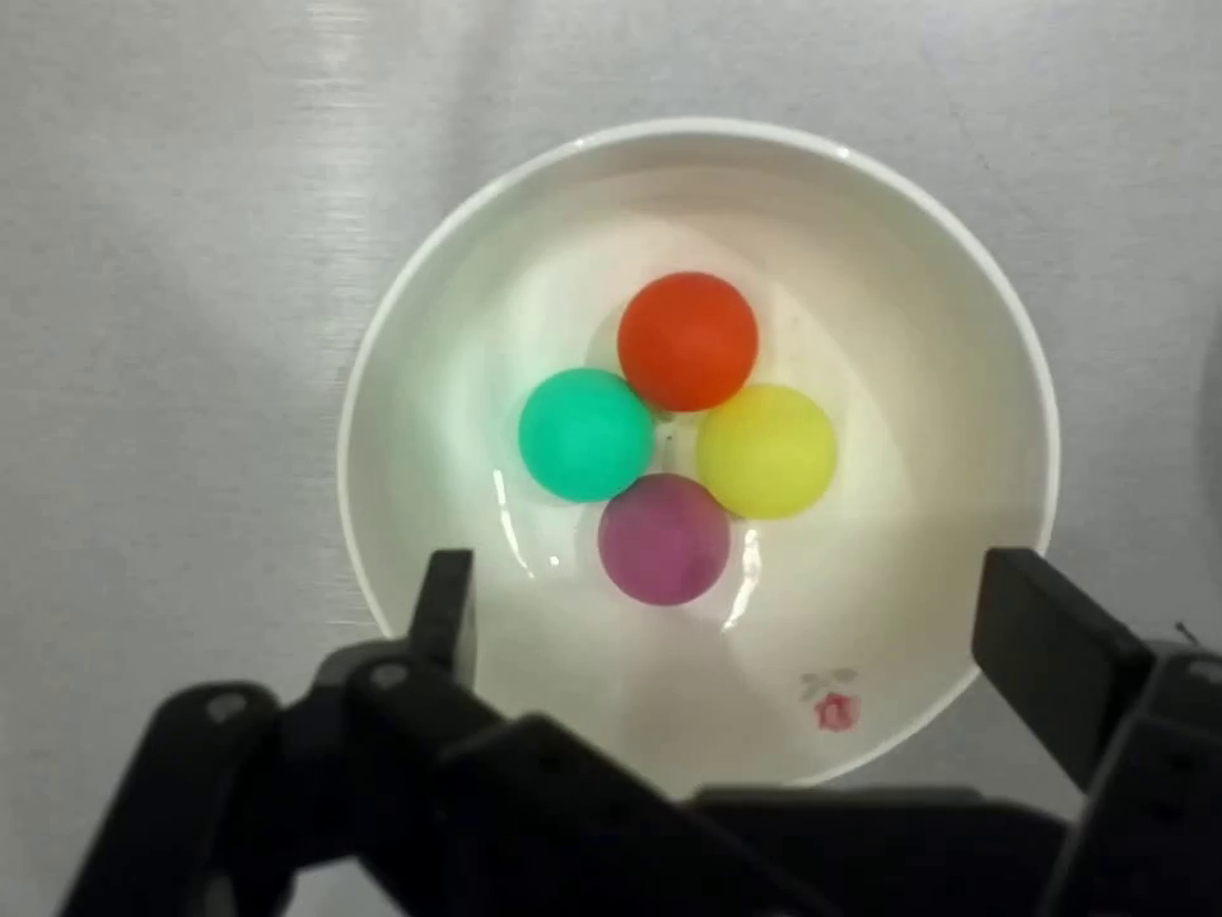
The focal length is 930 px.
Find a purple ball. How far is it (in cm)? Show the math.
Position in the image: (662, 541)
Endpoints: (617, 587), (713, 496)
Size in the image = sqrt((713 - 617)^2 + (587 - 496)^2) = 132 px
Physical size: about 3.9 cm
Distance from the camera = focal length * physical size / size in the image = 930 * 3.9 / 132 = 27.5 cm
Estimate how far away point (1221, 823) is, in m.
0.084
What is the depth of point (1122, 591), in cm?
30.9
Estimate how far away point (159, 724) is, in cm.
10.6
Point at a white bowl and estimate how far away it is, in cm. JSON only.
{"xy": [908, 611], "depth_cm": 25.0}
